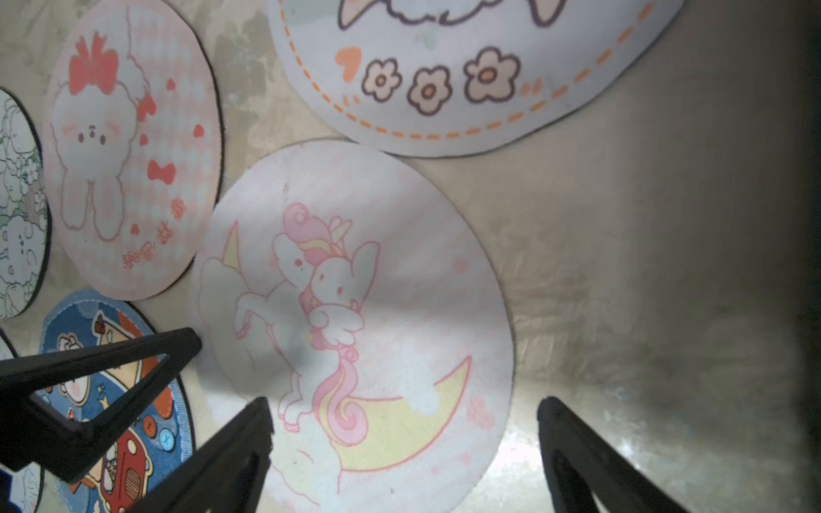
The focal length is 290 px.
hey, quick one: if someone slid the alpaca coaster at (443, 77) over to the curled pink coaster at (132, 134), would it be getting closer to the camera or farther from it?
farther

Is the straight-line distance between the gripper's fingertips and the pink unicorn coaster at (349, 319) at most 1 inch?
no

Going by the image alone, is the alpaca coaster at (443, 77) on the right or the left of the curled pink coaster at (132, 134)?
right

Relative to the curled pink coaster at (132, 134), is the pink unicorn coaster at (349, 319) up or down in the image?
down

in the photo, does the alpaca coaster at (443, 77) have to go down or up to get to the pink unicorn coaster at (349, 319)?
down

